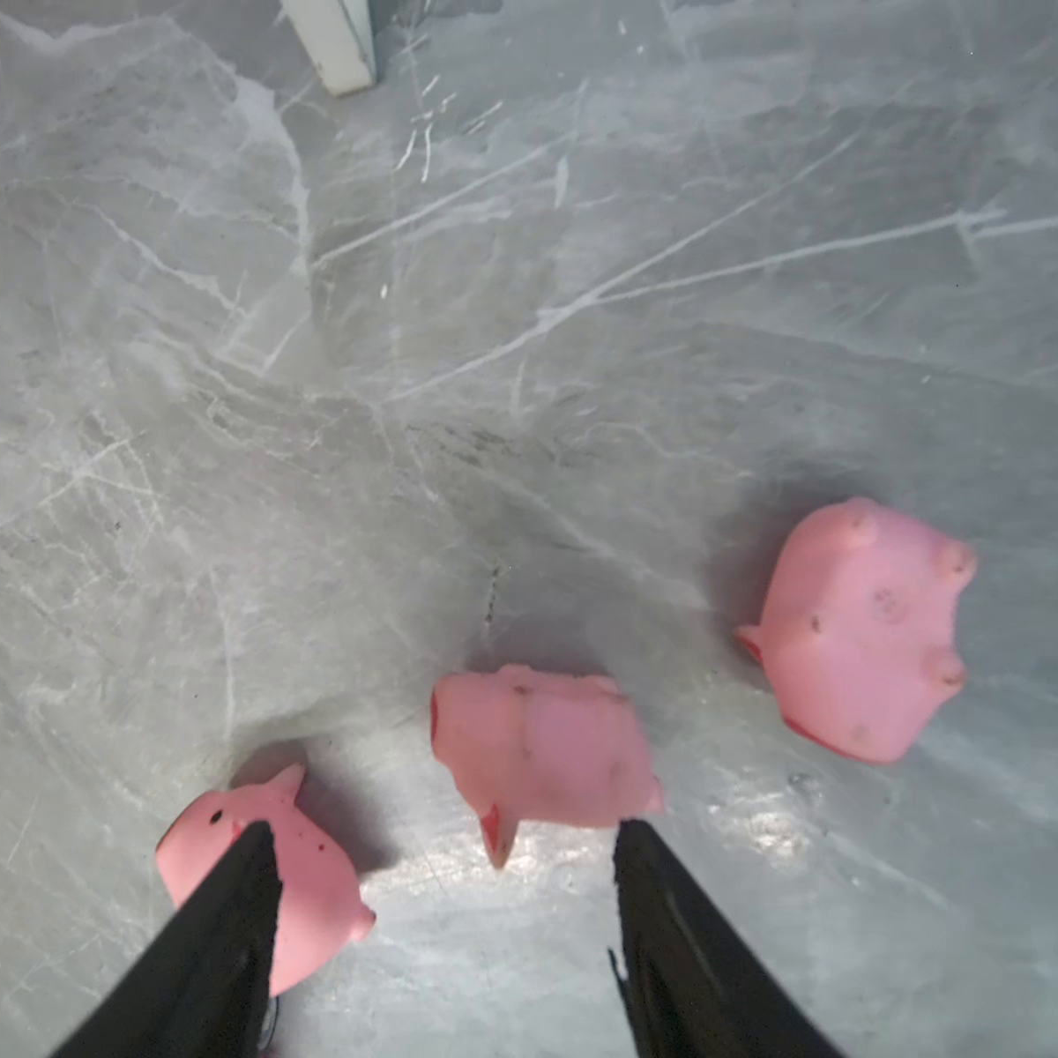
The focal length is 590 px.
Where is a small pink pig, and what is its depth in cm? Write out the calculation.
Position in the image: (540, 743)
Edges: (454, 779), (635, 714)
Apparent span = sqrt((635 - 454)^2 + (779 - 714)^2) = 192 px
Actual span: about 3.9 cm
Depth = focal length * actual span / apparent span = 590 * 3.9 / 192 = 12.0 cm
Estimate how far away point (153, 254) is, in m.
0.163
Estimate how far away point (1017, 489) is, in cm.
12.7
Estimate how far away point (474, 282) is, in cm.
14.7
